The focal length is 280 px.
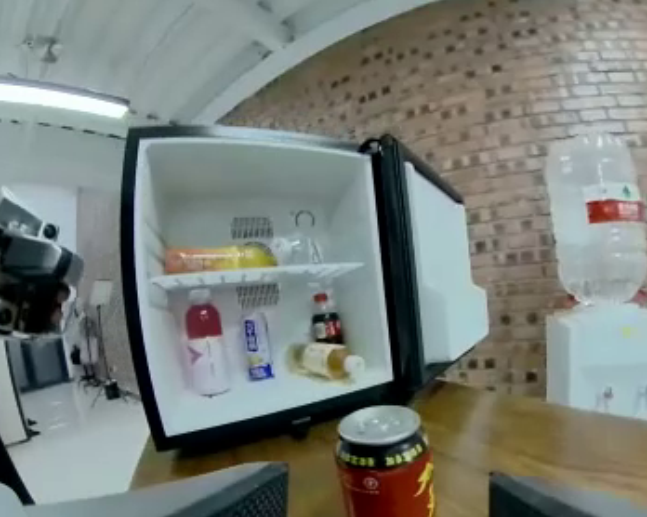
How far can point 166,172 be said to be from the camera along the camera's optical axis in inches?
19.43

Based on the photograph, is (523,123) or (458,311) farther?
(523,123)

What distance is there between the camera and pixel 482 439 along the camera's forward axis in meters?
0.269

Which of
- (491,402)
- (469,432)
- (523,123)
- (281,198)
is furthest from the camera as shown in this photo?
(523,123)

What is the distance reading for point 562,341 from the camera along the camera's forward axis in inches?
19.53

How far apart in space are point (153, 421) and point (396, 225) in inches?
19.24

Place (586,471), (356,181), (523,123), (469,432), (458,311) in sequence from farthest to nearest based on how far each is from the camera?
1. (523,123)
2. (356,181)
3. (458,311)
4. (469,432)
5. (586,471)

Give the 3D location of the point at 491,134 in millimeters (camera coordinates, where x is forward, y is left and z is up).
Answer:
(1043, -658, 557)

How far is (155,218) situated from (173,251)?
65 millimetres

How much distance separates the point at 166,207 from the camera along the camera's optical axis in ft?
1.900

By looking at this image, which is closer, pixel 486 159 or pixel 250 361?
pixel 250 361

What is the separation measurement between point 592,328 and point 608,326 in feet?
0.138

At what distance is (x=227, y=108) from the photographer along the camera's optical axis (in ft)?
7.433

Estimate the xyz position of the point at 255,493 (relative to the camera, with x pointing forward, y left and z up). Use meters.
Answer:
(0.062, 0.023, -0.063)

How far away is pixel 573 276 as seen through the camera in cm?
56.2

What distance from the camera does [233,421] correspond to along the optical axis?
37.3cm

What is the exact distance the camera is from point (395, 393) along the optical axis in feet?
1.496

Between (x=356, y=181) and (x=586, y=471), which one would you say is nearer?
(x=586, y=471)

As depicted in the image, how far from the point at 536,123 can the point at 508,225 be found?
1.491ft

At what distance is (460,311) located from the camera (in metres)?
0.499

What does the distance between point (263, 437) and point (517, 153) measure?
1.271 metres

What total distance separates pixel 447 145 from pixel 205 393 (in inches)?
49.32

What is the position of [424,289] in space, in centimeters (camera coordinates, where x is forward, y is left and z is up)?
(47.0, -17.6, -4.9)
